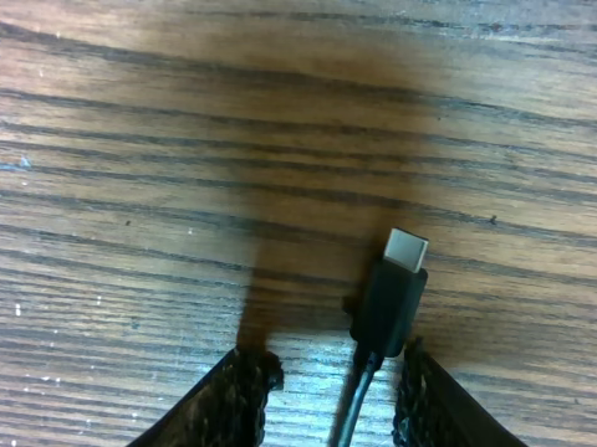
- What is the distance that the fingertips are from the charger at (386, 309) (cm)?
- 2.1 cm
